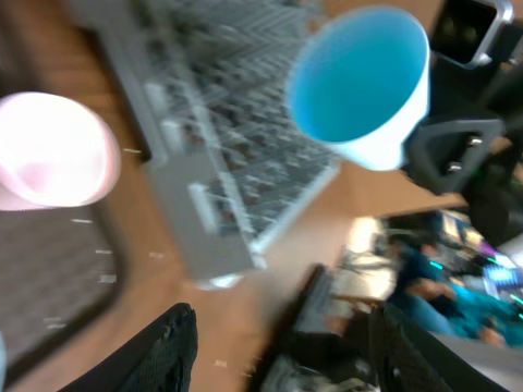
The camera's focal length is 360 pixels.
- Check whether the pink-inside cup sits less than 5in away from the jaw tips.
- no
